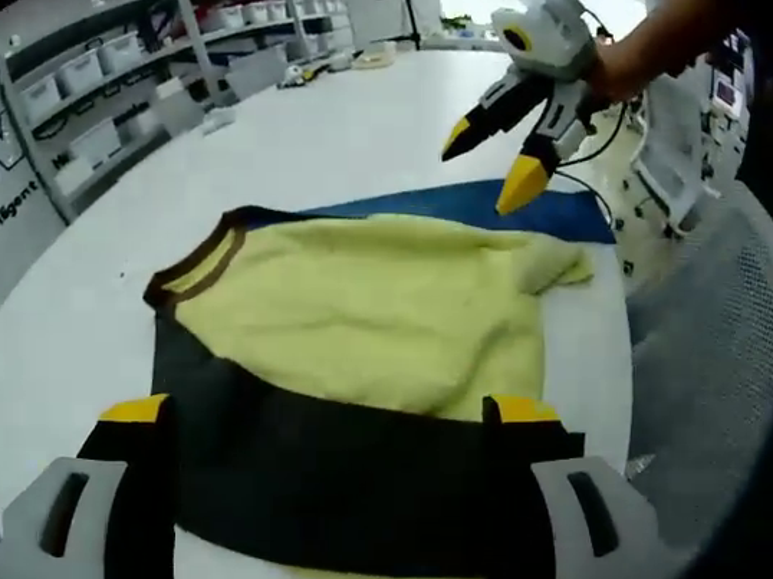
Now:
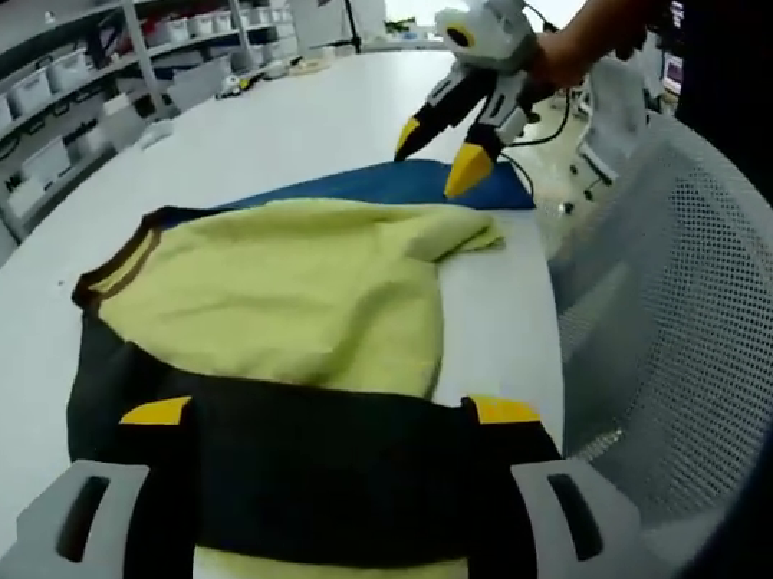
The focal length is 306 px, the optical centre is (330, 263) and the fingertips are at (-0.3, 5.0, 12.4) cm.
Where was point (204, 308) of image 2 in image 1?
[305, 323]
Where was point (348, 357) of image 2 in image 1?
[463, 389]
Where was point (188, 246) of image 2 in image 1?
[278, 251]
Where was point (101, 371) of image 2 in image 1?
[191, 385]
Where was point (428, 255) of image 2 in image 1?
[532, 288]
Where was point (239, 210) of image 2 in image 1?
[336, 219]
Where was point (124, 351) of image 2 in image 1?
[217, 366]
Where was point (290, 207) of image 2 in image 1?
[396, 224]
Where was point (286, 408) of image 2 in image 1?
[400, 435]
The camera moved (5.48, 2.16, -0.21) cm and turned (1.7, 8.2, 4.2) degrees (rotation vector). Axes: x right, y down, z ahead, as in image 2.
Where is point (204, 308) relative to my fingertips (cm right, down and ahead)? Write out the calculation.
Match in image 1: (305, 323)
Lens distortion: too large to triangulate
Estimated depth ≈ 23.8 cm
Right of the camera ≈ -10.5 cm
Down from the camera ≈ 3.7 cm
Offset = (right, down, depth) - fingertips = (-10.5, 3.7, 23.8) - (-0.3, 5.0, 12.4) = (-10.2, -1.3, 11.4) cm
Between the fingers? no
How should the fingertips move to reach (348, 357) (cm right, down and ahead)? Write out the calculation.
Match in image 1: (463, 389)
Lens distortion: too large to triangulate
Estimated depth ≈ 17.6 cm
Right of the camera = (x - centre x) * depth / focal length = (348 - 330) * 17.6 / 306 = 1.0 cm
Down from the camera = (y - centre y) * depth / focal length = (357 - 263) * 17.6 / 306 = 5.4 cm
Offset = (right, down, depth) - fingertips = (1.0, 5.4, 17.6) - (-0.3, 5.0, 12.4) = (1.3, 0.4, 5.2) cm
Between the fingers? no
